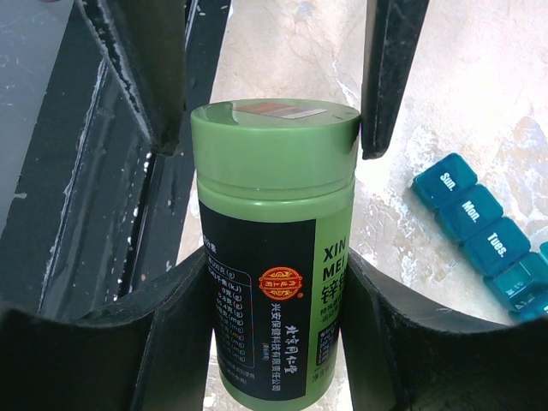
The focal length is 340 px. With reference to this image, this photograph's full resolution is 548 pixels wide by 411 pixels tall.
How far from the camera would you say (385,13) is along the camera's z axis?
67 mm

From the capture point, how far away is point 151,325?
0.069 meters

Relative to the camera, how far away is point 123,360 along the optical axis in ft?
0.186

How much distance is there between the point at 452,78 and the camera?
282 millimetres

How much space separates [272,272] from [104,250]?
0.230 metres

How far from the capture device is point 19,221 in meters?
0.282

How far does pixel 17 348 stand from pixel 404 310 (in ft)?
0.231

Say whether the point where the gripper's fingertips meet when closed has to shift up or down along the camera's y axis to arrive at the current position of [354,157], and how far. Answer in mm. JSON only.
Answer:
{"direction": "up", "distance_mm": 33}

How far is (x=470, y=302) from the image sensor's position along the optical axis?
24.9 cm

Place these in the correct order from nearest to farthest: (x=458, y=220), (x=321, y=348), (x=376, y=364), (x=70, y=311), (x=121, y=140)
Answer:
1. (x=376, y=364)
2. (x=321, y=348)
3. (x=458, y=220)
4. (x=70, y=311)
5. (x=121, y=140)

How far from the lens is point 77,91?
0.302 meters

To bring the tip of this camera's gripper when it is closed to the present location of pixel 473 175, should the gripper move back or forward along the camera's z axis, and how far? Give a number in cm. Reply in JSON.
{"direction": "forward", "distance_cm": 9.3}

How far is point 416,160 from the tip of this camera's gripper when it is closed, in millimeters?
176

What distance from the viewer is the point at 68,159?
29.0 cm

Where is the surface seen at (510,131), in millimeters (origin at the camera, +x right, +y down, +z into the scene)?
(187, -64, 270)

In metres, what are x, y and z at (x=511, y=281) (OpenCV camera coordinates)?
(0.161, 0.049, 0.232)

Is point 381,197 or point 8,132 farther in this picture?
point 8,132

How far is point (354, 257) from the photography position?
12.3 centimetres

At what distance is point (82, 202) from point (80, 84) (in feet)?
0.362

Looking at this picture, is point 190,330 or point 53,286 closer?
point 190,330

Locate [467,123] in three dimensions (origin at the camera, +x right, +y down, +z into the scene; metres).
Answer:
(0.154, -0.071, 0.274)

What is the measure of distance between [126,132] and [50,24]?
0.458 ft

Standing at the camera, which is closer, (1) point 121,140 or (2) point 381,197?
(2) point 381,197

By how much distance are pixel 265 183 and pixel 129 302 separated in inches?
1.75

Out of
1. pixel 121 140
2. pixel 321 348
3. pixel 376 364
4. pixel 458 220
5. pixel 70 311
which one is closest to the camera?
pixel 376 364

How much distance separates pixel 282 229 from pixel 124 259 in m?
0.225

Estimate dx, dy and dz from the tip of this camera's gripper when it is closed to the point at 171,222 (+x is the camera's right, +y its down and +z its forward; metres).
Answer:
(-0.092, -0.008, 0.139)
